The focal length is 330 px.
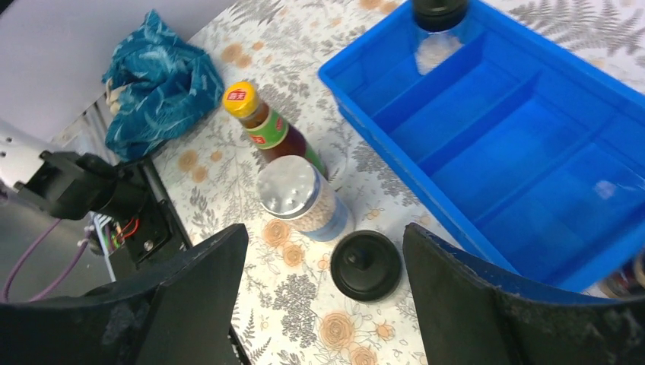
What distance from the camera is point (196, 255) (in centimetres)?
9.9

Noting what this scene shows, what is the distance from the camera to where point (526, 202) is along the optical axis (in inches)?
14.13

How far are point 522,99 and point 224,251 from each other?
1.310 feet

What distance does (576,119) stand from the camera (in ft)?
1.168

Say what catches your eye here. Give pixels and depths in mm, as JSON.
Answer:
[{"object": "black-domed bottle", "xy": [366, 264], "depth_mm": 278}]

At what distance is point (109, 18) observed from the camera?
0.594 metres

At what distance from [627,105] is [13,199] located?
954 mm

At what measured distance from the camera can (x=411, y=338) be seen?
350 mm

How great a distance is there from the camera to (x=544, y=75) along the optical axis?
354 mm

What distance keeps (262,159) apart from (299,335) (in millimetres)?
251

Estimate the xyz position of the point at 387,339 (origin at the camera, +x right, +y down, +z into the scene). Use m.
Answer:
(0.067, 0.167, 0.357)

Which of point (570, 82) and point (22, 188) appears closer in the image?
point (570, 82)

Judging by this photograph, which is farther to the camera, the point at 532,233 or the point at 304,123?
the point at 304,123

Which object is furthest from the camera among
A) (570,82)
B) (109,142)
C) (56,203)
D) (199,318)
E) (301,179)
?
(109,142)

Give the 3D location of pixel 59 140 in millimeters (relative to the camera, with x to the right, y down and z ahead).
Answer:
(-549, -95, 670)

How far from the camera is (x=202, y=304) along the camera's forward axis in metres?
0.096

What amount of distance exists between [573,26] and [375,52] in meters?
0.257

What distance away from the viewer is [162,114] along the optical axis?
1.585 ft
